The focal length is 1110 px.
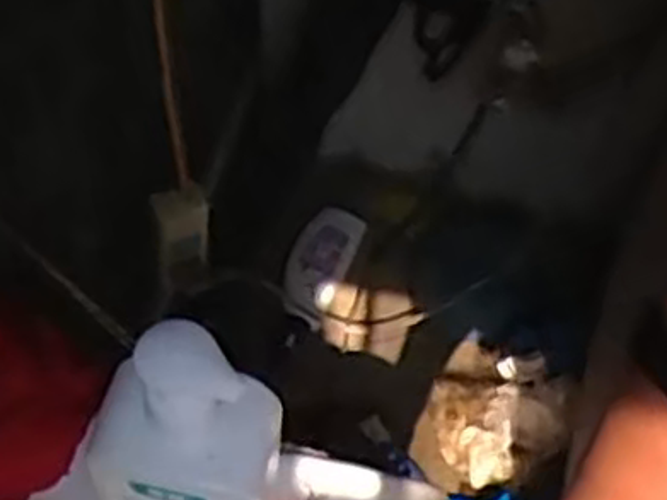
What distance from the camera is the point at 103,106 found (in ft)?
2.771

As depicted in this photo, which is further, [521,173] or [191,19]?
[521,173]

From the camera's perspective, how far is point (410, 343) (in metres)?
1.443

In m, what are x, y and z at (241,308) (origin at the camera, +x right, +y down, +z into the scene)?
(-0.113, 0.071, 1.350)

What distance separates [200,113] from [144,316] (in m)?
0.246

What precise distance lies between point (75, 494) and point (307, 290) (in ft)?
2.648

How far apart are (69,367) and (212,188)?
668 millimetres

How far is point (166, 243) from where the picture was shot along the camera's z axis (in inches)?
40.05

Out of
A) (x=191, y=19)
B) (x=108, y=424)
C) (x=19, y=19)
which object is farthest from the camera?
(x=191, y=19)

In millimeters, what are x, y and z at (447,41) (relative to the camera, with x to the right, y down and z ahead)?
(97, -176, 942)

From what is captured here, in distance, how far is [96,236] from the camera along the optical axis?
922 mm

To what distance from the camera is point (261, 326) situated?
4.487 ft

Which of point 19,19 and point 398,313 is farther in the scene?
point 398,313

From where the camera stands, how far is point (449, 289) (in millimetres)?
1458

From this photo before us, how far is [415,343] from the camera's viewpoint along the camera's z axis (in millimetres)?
1457

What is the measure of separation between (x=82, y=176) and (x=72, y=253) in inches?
2.89

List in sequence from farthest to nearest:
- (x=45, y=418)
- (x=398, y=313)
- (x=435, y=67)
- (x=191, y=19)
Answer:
(x=398, y=313)
(x=191, y=19)
(x=435, y=67)
(x=45, y=418)

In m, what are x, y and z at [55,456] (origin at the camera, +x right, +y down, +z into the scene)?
(-0.149, 0.111, 0.588)

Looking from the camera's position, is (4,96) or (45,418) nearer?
(45,418)

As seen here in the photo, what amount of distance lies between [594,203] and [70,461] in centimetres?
96.8

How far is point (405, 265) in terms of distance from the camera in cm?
145.3

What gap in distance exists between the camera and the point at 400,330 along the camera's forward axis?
1438mm

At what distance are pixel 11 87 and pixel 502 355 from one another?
0.822 metres
